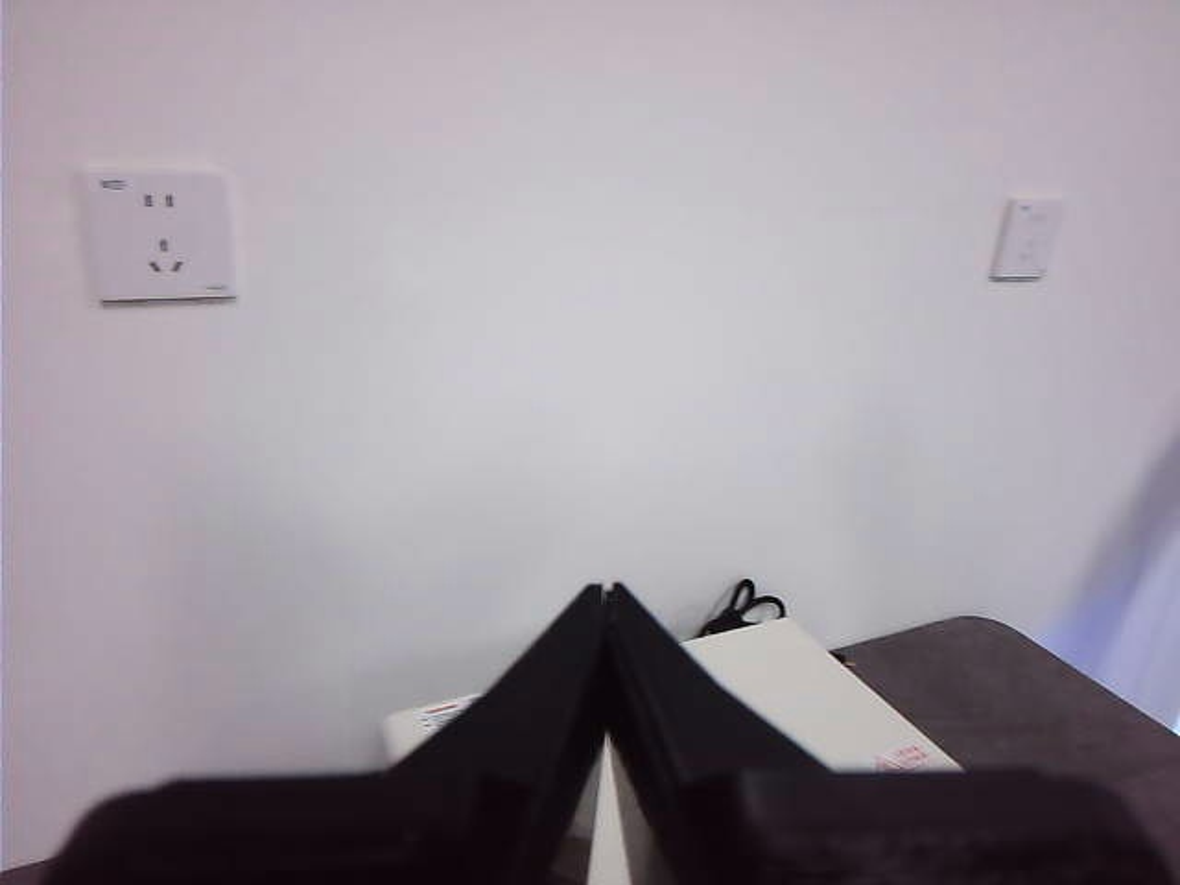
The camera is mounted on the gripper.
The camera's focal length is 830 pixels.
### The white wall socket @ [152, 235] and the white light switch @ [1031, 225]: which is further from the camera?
The white light switch.

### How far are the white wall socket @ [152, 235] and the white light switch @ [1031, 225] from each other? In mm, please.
885mm.

